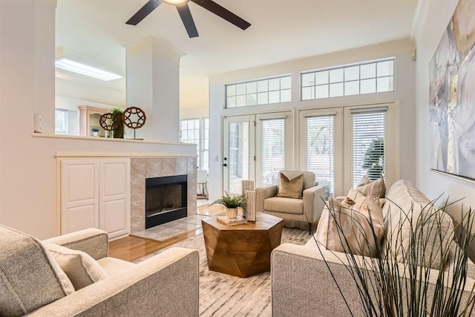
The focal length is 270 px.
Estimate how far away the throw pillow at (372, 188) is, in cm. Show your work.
Edges: (355, 188), (386, 188)
Physical size ~ 33.7 cm
Size in pixels = 386 - 355 = 31 px
Distance from the camera = focal length * physical size / size in pixels = 270 * 33.7 / 31 = 293.5 cm
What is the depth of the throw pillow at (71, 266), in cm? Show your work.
Edges: (47, 242), (80, 289)
Physical size ~ 22.3 cm
Size in pixels = sqrt((80 - 47)**2 + (289 - 242)**2) = 57 px
Distance from the camera = focal length * physical size / size in pixels = 270 * 22.3 / 57 = 105.6 cm
